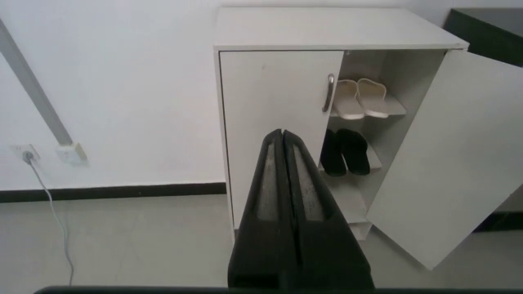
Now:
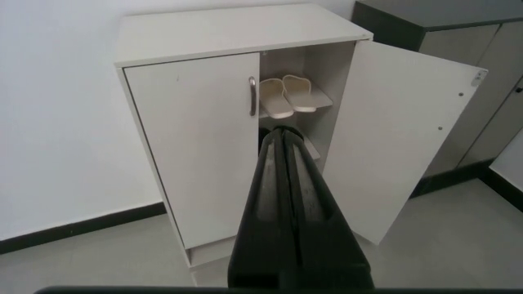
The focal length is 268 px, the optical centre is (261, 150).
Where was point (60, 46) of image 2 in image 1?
[163, 29]
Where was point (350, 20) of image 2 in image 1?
[443, 27]
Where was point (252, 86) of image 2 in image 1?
[330, 83]
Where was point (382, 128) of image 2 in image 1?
[459, 145]
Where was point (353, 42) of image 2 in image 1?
[443, 51]
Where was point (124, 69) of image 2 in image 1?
[220, 52]
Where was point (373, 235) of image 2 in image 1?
[426, 258]
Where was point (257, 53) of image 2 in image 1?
[342, 51]
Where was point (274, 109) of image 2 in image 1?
[345, 110]
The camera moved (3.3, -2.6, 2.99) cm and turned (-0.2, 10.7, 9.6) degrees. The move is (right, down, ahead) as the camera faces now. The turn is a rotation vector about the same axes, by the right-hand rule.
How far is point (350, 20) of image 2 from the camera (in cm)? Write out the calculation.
In image 1: (443, 27)
Lens distortion: small
With the camera's turn undone = (443, 27) rotated by (0.2, -10.7, -9.6) degrees = (358, 15)
Shift in x = 358 - 350 = 8 px, too small to triangulate
Depth ~ 85.3 cm
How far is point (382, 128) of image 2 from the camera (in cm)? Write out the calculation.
In image 1: (459, 145)
Lens distortion: small
With the camera's turn undone = (459, 145) rotated by (0.2, -10.7, -9.6) degrees = (387, 119)
Shift in y = 119 - 128 = -9 px, too small to triangulate
Depth ~ 68.2 cm
